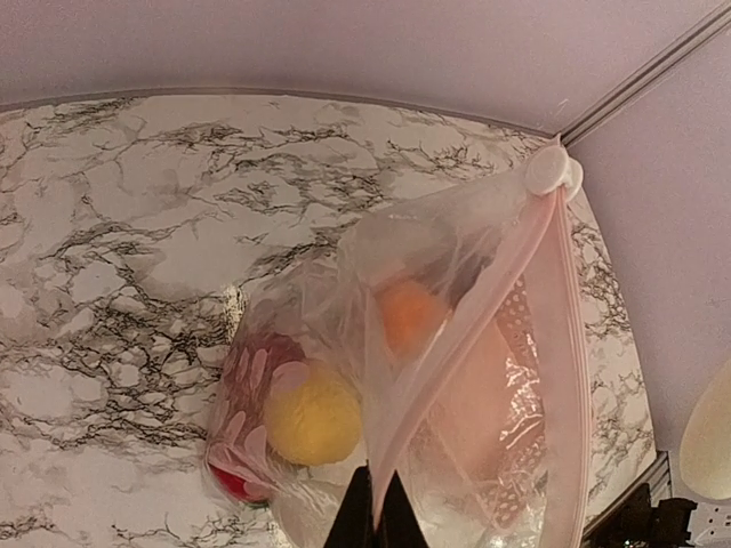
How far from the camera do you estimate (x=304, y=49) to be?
436 mm

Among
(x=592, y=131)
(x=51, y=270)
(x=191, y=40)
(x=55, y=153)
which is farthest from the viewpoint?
(x=592, y=131)

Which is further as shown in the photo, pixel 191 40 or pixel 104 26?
pixel 191 40

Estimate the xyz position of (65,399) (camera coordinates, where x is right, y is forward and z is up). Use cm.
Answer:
(-28.3, 26.6, -10.8)

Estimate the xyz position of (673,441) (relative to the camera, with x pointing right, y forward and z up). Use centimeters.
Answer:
(61.7, 57.8, -32.8)

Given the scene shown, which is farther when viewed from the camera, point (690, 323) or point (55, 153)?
point (690, 323)

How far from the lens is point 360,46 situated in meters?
0.451

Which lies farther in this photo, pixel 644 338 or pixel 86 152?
pixel 644 338

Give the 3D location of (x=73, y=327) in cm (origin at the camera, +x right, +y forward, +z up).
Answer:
(-28.4, 28.9, -4.3)

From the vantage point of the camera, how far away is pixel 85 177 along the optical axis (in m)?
0.332

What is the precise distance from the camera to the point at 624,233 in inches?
26.47

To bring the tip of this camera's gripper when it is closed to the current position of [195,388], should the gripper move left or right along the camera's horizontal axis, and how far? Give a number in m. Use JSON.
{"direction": "left", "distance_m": 0.165}

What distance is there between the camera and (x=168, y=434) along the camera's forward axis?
0.299m

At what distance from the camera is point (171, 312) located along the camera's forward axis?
13.24 inches

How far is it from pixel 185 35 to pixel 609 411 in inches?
32.60

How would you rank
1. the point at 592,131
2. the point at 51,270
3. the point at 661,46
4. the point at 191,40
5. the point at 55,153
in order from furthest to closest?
the point at 592,131
the point at 661,46
the point at 191,40
the point at 55,153
the point at 51,270

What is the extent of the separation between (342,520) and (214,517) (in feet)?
1.021

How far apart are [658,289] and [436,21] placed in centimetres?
62.4

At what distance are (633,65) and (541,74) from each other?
0.216m

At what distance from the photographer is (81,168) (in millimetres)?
333

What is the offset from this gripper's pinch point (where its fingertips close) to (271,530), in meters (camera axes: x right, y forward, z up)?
(-0.097, 0.212, -0.182)

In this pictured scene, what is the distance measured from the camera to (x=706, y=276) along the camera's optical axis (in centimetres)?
52.2

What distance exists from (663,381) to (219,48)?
93.3 cm

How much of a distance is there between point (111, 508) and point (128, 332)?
6.62 inches

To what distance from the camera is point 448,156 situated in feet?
1.841

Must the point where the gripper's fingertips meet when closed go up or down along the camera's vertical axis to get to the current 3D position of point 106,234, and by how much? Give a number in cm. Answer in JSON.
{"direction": "up", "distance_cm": 10.1}

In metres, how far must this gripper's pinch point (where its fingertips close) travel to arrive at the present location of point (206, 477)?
0.286
